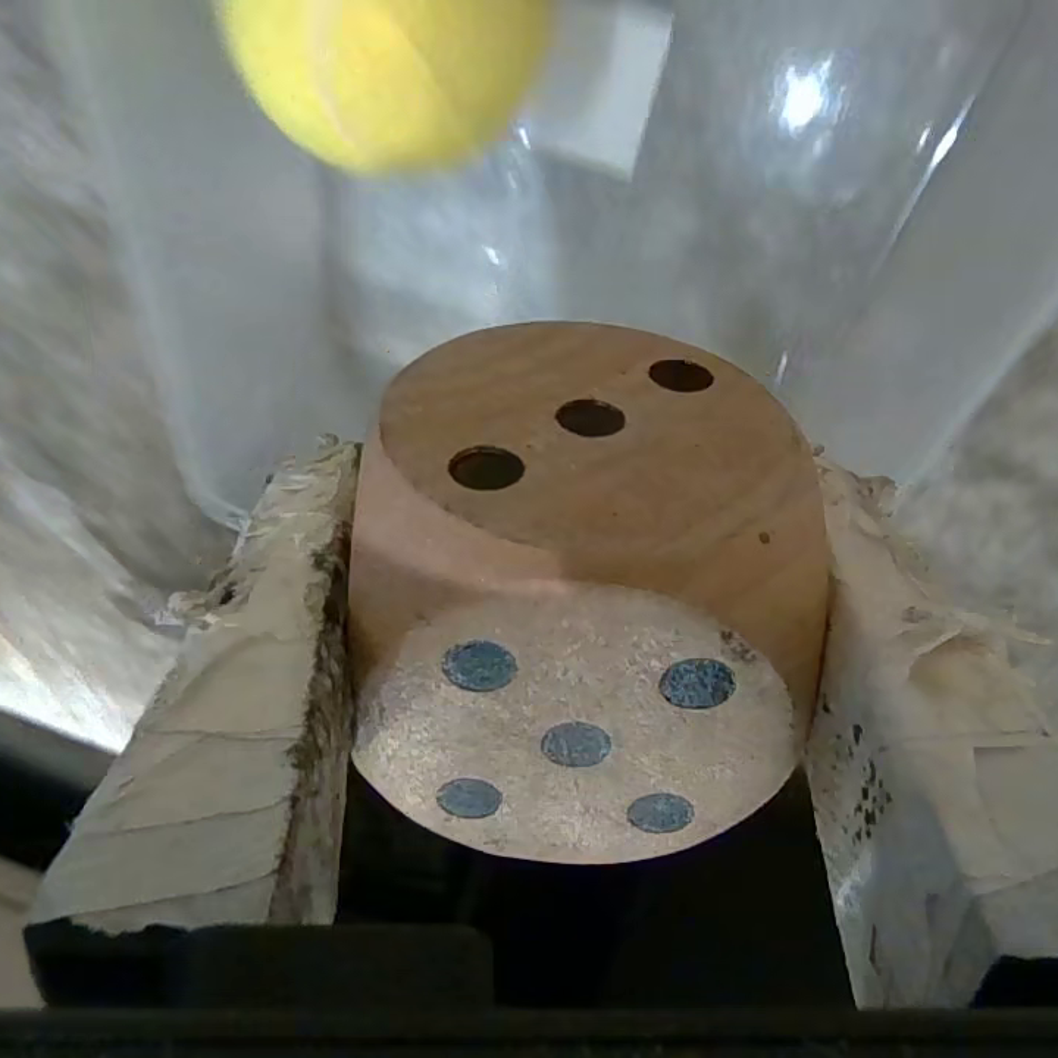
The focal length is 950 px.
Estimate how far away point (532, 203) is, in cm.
27.3
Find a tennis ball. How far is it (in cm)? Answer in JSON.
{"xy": [388, 78], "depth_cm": 17.4}
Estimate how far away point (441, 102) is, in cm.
17.8
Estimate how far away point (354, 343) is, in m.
0.345
